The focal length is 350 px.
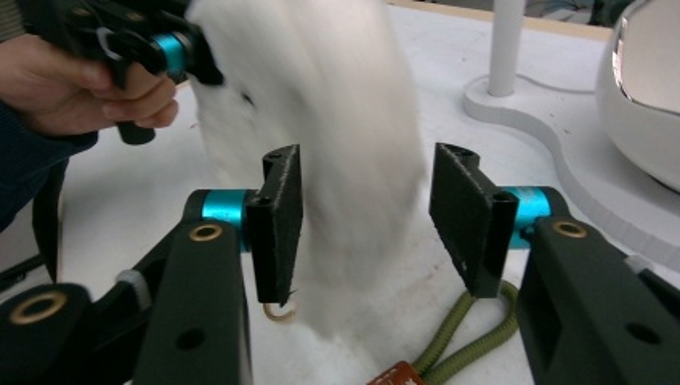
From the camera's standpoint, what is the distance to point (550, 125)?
9.45 inches

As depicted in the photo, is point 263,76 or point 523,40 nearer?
point 263,76

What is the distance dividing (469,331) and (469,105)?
0.189 metres

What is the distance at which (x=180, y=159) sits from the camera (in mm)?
345

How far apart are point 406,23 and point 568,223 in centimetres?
47.2

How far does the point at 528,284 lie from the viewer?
3.11 inches

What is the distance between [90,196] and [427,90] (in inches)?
13.38

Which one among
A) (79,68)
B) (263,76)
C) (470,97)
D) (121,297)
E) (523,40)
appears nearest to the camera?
(121,297)

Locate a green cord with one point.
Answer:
(467, 332)

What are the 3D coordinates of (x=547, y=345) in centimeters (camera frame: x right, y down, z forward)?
(4.2, 3.1, 7.0)

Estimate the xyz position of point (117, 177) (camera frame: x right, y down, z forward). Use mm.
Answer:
(-223, -15, 348)

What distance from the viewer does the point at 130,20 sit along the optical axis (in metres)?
0.159

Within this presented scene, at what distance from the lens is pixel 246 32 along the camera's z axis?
126 mm

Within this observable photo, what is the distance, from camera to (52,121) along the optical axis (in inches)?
9.37

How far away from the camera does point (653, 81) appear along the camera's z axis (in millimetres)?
169

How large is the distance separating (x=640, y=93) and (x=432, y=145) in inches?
5.15

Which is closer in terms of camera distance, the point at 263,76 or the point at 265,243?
the point at 265,243

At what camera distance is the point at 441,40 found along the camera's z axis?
0.412 m
